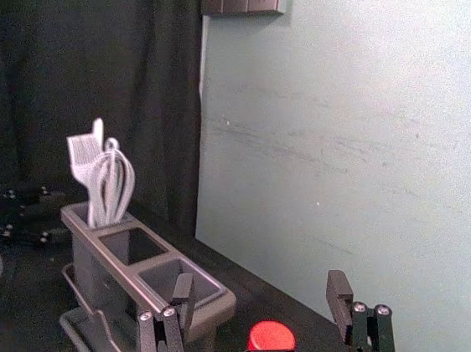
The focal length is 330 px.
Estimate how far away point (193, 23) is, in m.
0.927
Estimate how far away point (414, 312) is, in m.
0.693
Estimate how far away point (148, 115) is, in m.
0.974
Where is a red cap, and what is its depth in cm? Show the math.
Location: (269, 335)
Edge pixels: (249, 336), (292, 335)
Span in the image = sqrt((292 - 249)^2 + (336 - 335)^2) = 43 px
Actual span ≈ 2.8 cm
Distance from the camera = focal length * actual span / span in the image = 330 * 2.8 / 43 = 21.5 cm
